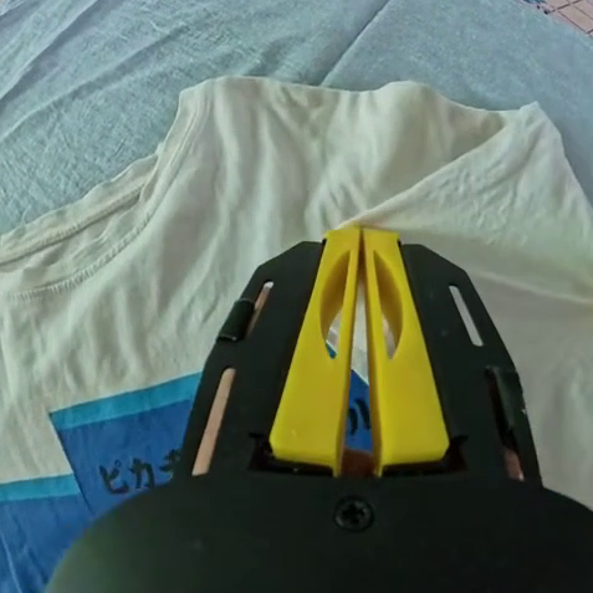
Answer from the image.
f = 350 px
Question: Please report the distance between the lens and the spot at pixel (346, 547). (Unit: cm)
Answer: The spot at pixel (346, 547) sits about 4.8 cm away.

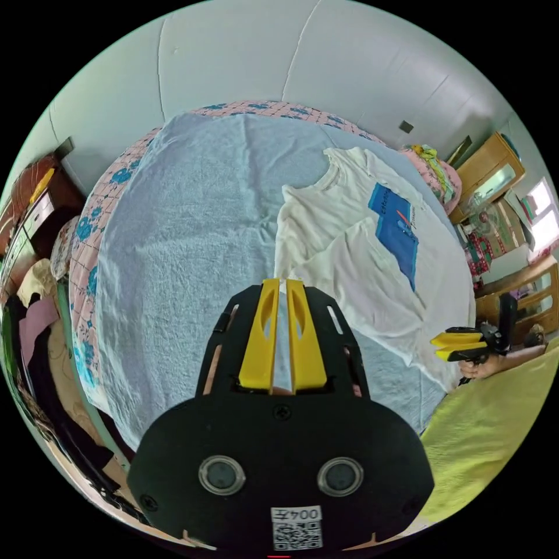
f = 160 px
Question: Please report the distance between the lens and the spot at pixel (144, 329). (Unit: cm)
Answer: The spot at pixel (144, 329) sits about 21.5 cm away.

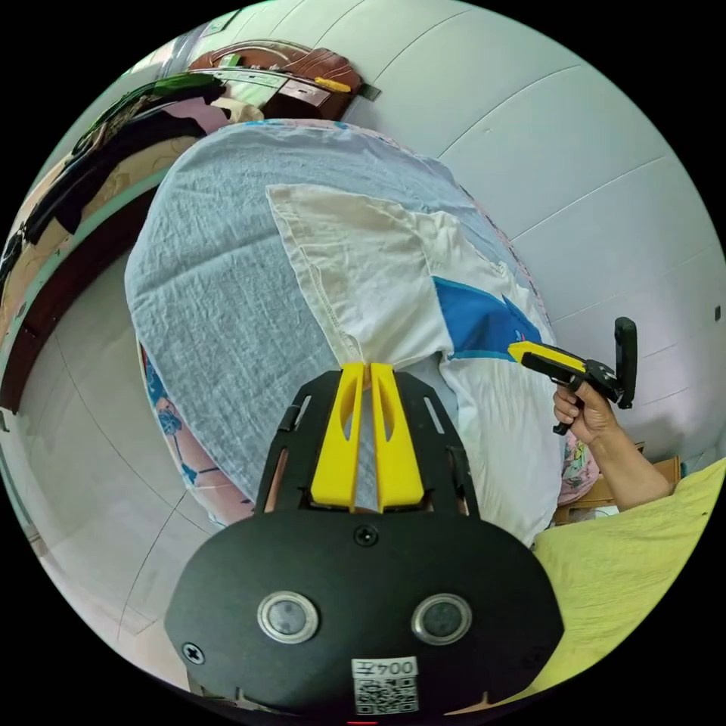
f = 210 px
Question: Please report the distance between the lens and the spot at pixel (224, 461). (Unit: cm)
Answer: The spot at pixel (224, 461) sits about 13.8 cm away.

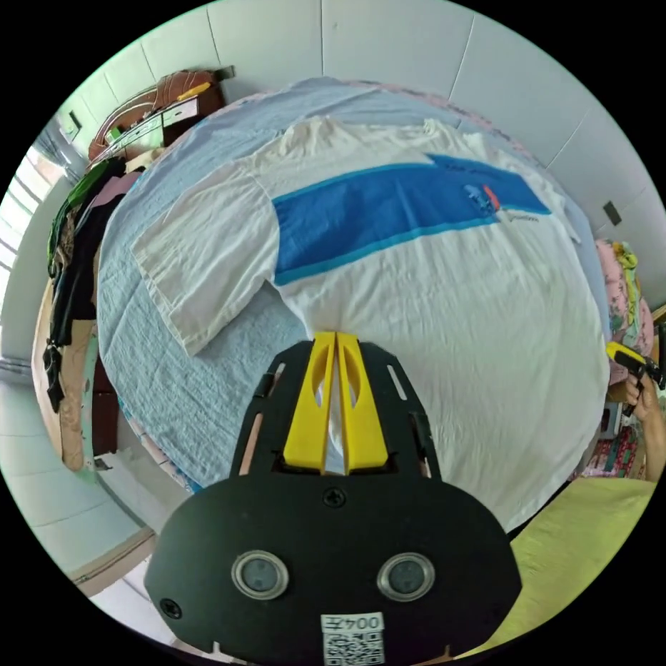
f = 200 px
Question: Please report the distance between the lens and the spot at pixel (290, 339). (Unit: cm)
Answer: The spot at pixel (290, 339) sits about 22.9 cm away.

